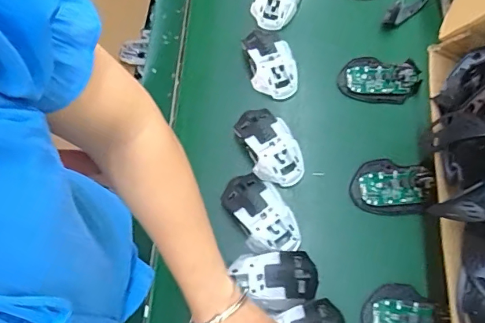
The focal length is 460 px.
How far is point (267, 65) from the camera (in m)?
0.644
